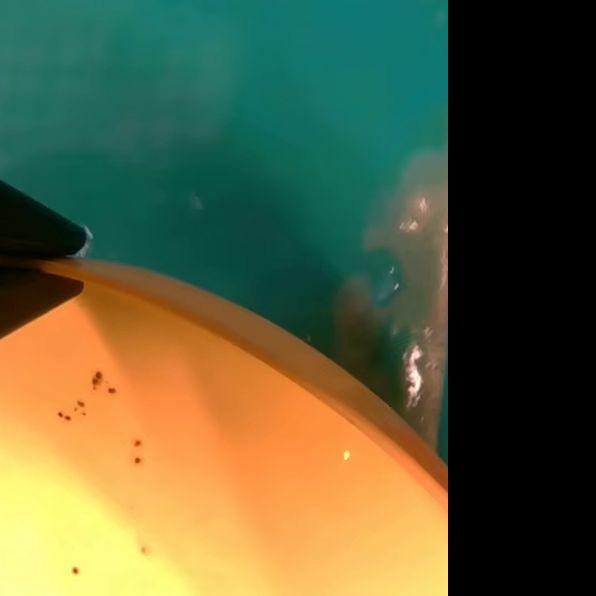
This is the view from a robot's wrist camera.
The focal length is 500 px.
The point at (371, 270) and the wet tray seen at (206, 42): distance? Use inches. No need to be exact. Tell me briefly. The distance is about 5 inches.
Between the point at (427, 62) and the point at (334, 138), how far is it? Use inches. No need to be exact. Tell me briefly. approx 2 inches
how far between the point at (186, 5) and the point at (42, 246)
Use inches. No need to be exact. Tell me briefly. It comes to 8 inches.
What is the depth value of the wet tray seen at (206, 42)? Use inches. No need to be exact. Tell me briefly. I'd estimate 9 inches.
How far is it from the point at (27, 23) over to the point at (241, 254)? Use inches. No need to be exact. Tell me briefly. 6 inches
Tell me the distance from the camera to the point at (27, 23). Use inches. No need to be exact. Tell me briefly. That's 10 inches.
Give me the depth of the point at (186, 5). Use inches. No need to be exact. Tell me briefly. 9 inches or so.
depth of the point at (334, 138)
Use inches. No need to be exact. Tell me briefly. Maybe 8 inches.
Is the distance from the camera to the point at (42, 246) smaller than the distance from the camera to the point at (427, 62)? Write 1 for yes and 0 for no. 1
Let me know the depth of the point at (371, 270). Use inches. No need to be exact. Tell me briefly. Estimated at 8 inches.
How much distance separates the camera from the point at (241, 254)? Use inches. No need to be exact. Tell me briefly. It's roughly 9 inches from the lens.
